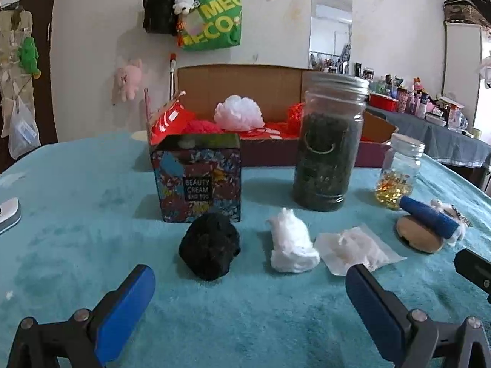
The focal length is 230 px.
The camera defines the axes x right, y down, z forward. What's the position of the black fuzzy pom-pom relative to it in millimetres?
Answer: (-23, 28, 138)
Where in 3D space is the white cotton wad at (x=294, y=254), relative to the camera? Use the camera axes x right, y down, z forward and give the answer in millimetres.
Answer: (28, 34, 140)
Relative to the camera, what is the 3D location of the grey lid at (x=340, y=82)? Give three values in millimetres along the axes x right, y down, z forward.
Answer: (74, -95, 160)
